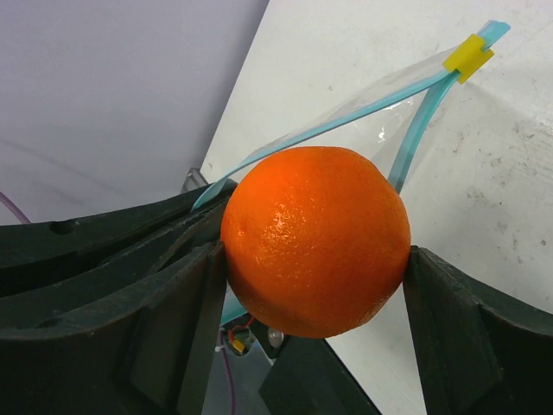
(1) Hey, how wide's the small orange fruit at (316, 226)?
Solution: The small orange fruit at (316, 226): about 7 centimetres.
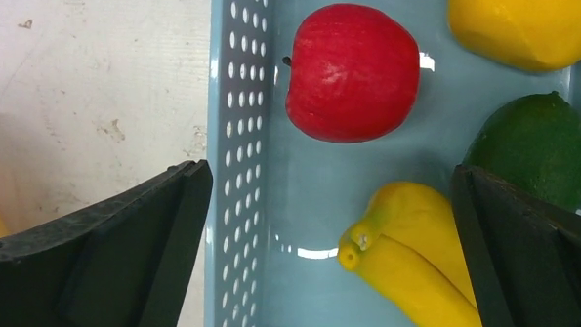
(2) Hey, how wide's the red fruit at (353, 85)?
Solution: The red fruit at (353, 85): about 7 centimetres.
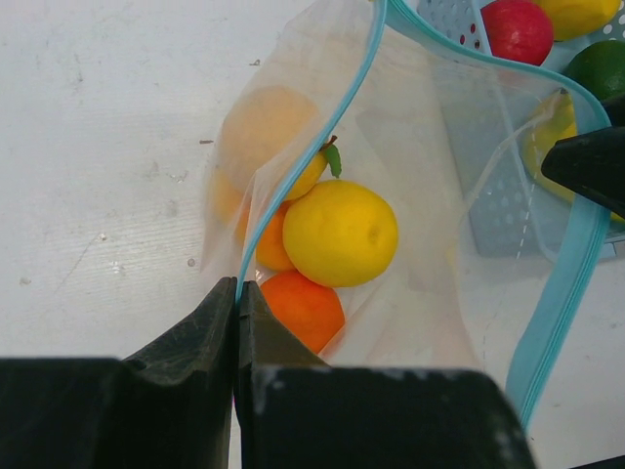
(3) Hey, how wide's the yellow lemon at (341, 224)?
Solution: The yellow lemon at (341, 224): about 7 centimetres.
